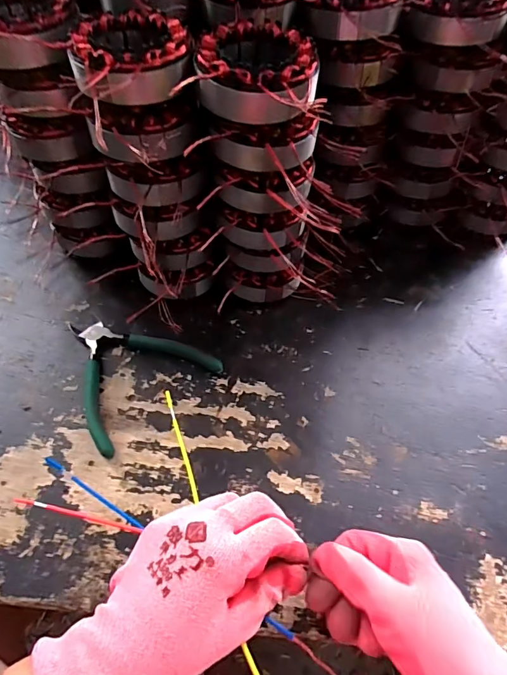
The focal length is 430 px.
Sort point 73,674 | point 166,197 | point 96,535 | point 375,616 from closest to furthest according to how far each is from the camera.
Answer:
point 73,674 < point 375,616 < point 96,535 < point 166,197

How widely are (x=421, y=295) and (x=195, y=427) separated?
29.1cm

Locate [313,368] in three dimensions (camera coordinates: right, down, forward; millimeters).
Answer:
(59, 31, 424)

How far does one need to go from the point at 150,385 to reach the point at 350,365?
194mm

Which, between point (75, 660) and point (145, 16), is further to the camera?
point (145, 16)

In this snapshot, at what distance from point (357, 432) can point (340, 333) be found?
10.8cm

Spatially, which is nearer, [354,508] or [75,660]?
[75,660]

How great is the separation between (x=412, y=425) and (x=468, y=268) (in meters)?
0.235

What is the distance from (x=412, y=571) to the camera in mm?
245

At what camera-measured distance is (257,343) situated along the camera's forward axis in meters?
0.439

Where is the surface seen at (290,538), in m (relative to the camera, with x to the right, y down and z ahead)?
(0.022, 0.120, 0.256)

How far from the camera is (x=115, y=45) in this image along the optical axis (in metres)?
0.330

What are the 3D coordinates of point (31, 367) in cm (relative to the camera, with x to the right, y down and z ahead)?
(-21.0, 2.9, 40.7)

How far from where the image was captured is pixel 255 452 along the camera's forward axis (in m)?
0.369

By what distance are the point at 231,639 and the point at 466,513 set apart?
21.6 centimetres

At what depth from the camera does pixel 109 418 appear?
1.241 feet

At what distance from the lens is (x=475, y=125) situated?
1.399 feet

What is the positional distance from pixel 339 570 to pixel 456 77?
1.424ft

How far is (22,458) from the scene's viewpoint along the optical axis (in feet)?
1.163

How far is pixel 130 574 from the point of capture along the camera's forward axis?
0.250 m

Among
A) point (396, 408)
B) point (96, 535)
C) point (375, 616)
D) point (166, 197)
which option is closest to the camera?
point (375, 616)

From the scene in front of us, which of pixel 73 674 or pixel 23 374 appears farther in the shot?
pixel 23 374

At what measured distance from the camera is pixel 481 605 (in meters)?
0.308
